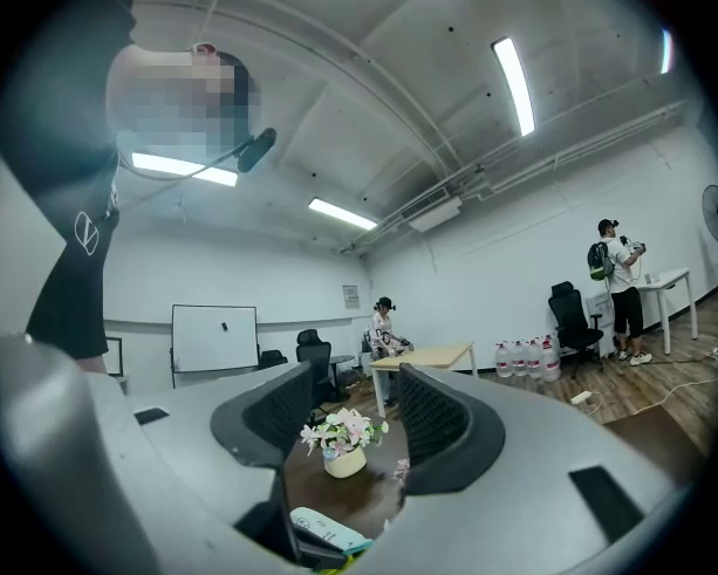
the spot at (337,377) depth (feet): 11.1
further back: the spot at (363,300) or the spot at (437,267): spot at (363,300)
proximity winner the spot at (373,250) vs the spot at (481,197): spot at (481,197)
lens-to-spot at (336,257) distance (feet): 14.2
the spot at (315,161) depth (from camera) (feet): 7.3
